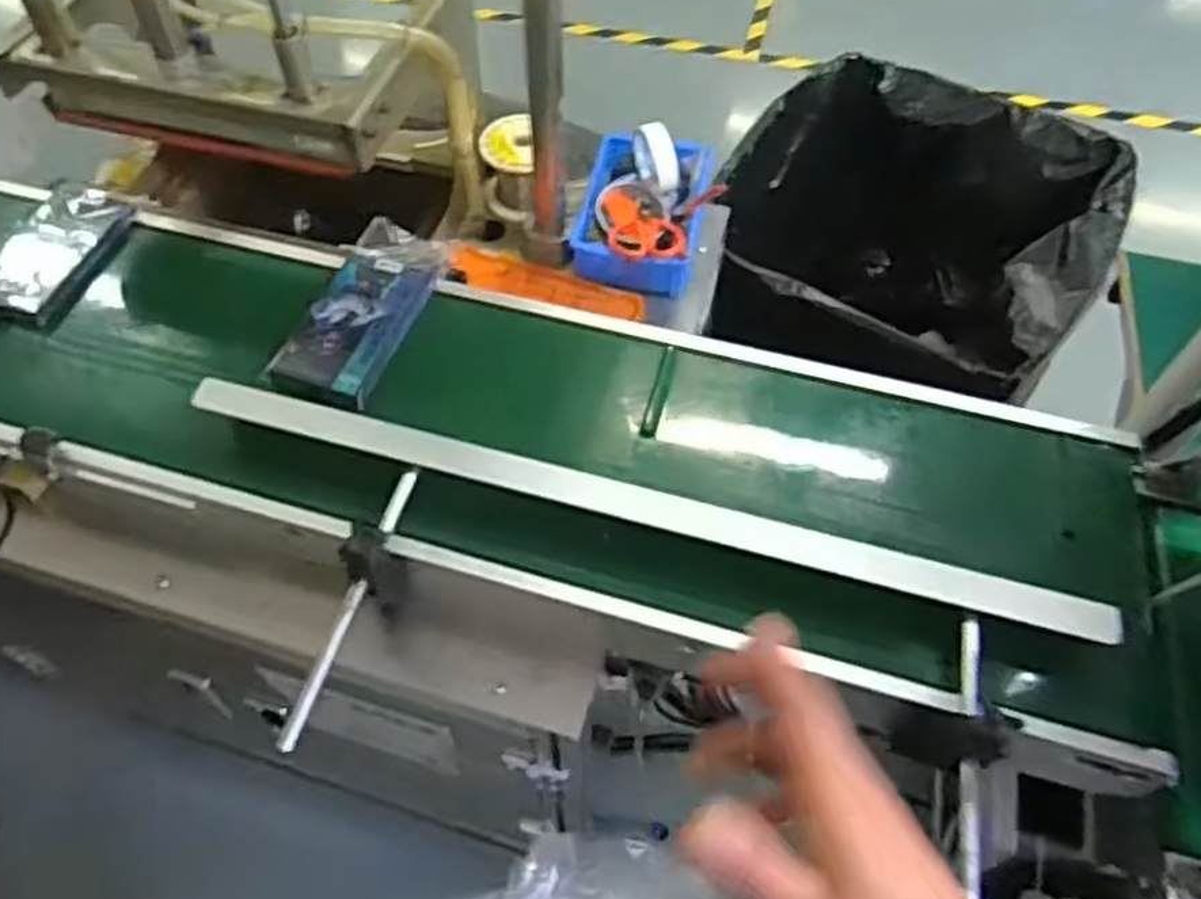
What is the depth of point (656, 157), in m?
1.067
